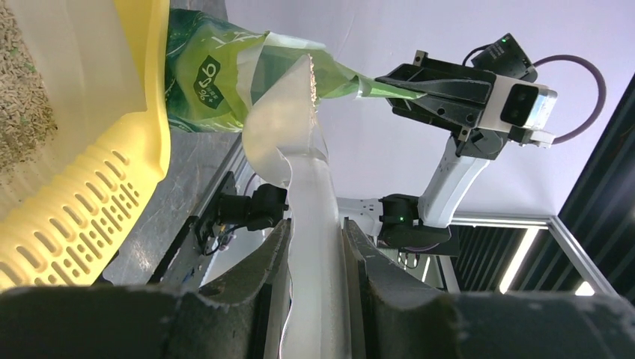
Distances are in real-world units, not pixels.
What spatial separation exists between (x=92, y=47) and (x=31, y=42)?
42 millimetres

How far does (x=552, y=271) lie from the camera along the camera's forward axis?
2697 mm

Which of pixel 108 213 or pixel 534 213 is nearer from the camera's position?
pixel 108 213

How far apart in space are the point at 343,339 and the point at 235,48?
0.727 feet

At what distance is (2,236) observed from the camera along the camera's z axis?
0.180 m

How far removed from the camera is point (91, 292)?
34 millimetres

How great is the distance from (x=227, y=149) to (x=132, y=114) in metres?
0.461

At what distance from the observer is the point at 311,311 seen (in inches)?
4.23

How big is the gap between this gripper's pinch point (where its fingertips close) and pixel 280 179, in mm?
32

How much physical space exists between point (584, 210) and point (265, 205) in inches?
105.02

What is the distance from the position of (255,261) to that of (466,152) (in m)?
0.463

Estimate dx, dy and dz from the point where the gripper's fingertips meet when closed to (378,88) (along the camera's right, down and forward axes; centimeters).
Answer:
(5.0, -9.8, 12.9)

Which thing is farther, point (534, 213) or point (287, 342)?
point (534, 213)

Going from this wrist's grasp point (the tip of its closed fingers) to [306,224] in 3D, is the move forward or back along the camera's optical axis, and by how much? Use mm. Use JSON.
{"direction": "back", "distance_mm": 18}

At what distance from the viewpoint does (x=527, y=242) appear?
10.026 ft

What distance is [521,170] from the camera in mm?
910

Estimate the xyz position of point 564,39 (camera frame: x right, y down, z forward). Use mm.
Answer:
(538, -315, 712)

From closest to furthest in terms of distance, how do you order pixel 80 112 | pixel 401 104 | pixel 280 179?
pixel 280 179, pixel 80 112, pixel 401 104

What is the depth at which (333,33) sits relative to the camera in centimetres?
74.5

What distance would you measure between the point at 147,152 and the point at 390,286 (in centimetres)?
27.2

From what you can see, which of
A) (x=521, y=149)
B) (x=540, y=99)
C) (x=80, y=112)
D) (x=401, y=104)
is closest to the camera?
(x=80, y=112)

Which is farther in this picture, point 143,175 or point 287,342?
point 143,175

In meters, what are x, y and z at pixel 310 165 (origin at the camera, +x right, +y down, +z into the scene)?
(-0.006, -0.007, 0.156)

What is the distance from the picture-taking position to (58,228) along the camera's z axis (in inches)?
8.11

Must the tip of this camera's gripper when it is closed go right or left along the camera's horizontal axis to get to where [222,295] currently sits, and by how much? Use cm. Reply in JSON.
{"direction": "left", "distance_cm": 1.8}

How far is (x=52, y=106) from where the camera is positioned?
285 millimetres

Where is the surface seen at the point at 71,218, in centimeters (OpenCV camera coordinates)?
(-16.8, 2.6, 21.4)
